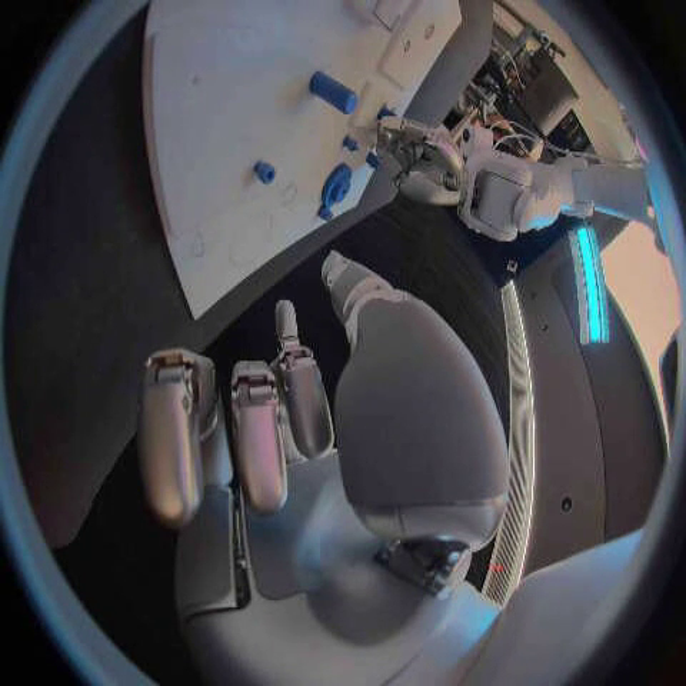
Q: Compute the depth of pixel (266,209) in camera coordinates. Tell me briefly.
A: Its depth is about 18.2 centimetres.
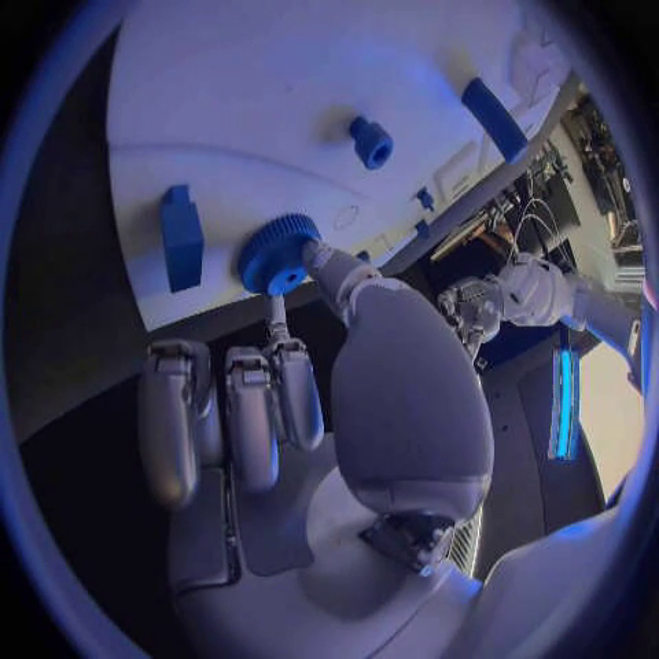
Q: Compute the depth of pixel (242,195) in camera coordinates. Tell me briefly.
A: Its depth is about 6.9 centimetres.
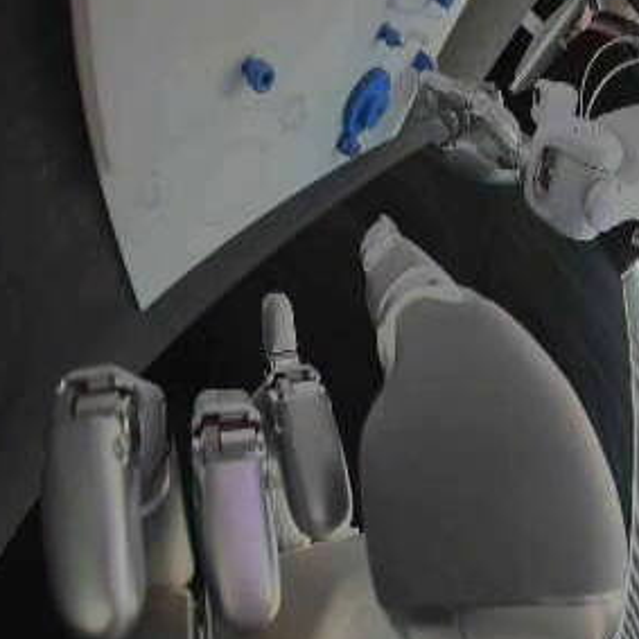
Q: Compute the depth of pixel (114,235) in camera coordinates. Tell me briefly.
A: Its depth is about 16.0 centimetres.
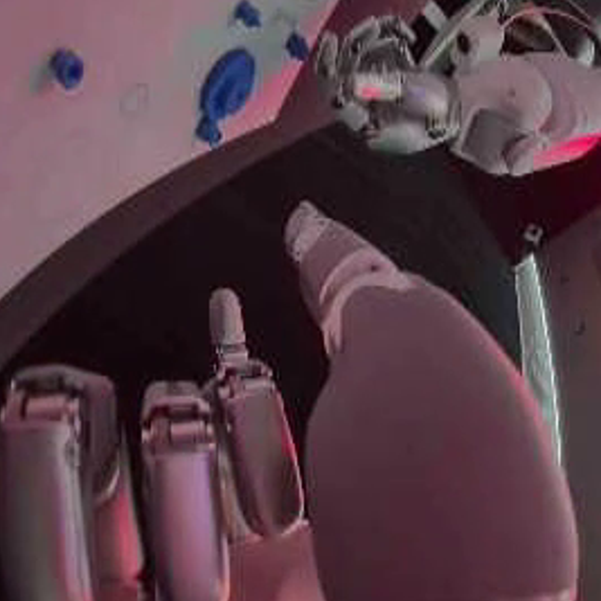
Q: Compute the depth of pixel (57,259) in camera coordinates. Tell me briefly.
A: Its depth is about 21.6 centimetres.
